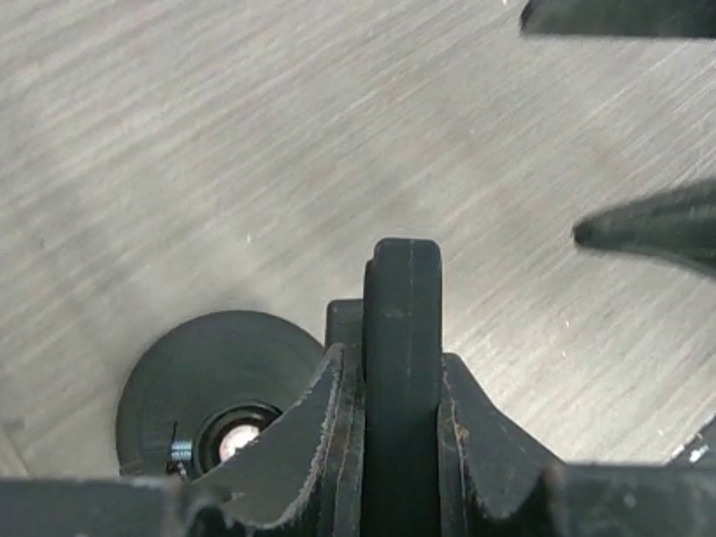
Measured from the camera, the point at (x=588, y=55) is 17.0 in away.
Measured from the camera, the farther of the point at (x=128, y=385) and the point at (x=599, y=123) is the point at (x=599, y=123).
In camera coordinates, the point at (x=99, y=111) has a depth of 14.1 in.
